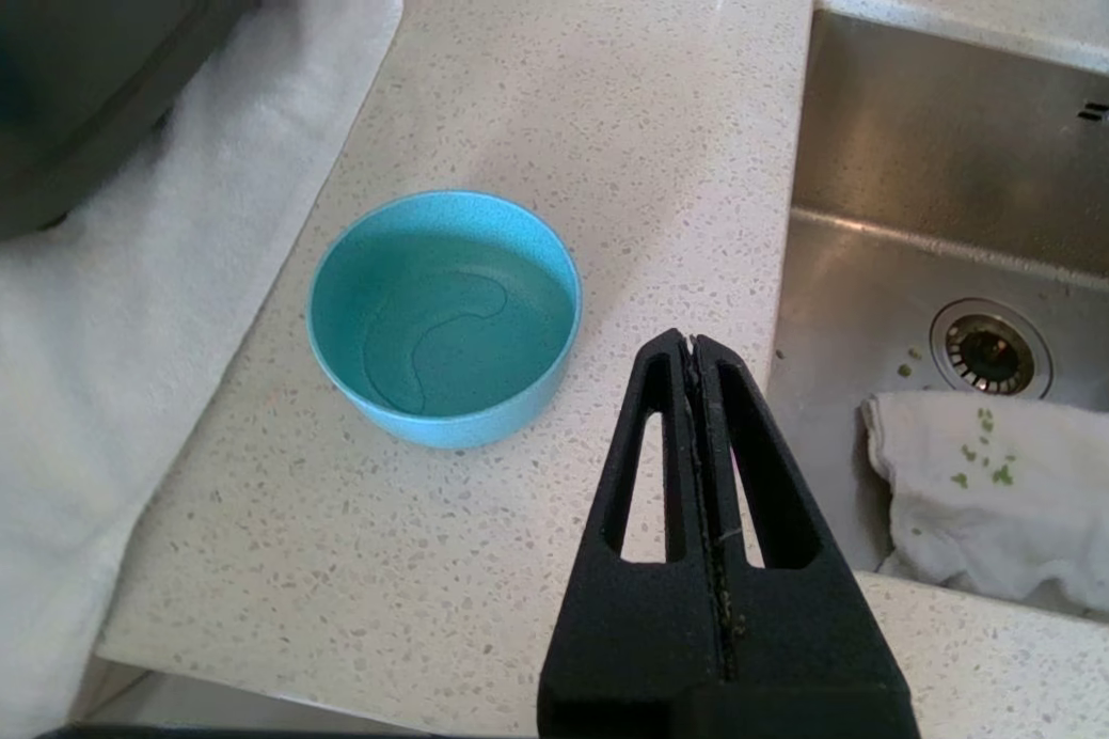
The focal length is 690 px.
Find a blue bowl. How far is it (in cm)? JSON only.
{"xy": [444, 315], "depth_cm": 33.9}
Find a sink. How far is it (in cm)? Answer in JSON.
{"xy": [1005, 192], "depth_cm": 62.7}
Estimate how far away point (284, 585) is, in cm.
28.7
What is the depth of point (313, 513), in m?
0.301
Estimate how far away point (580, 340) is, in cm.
35.1
